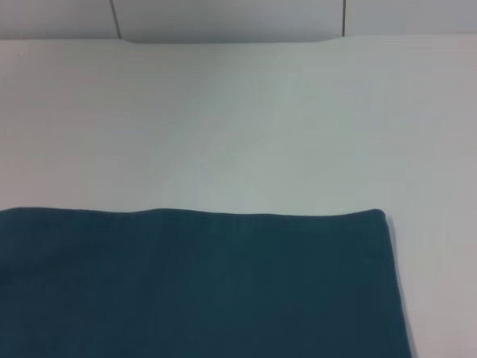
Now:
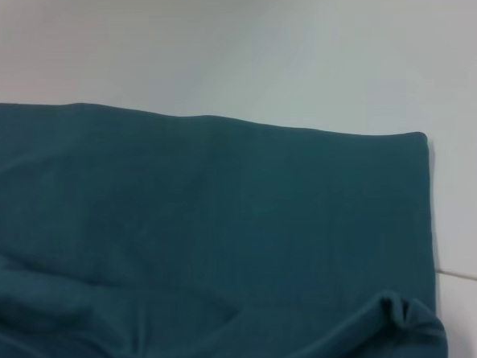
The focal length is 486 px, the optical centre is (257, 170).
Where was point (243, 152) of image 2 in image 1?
[198, 246]
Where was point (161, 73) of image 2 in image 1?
[106, 167]
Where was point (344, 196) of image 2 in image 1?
[310, 286]
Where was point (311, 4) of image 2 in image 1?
[255, 86]
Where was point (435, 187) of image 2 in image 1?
[402, 267]
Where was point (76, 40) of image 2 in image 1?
[13, 139]
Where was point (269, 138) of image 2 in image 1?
[225, 228]
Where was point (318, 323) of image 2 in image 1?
out of view
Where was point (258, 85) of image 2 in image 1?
[209, 172]
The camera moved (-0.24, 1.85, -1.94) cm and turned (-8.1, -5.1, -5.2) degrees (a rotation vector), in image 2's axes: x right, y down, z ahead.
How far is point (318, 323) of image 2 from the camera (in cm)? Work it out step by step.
Same point in image 1: out of view, so can't triangulate
Depth ~ 31.2 cm
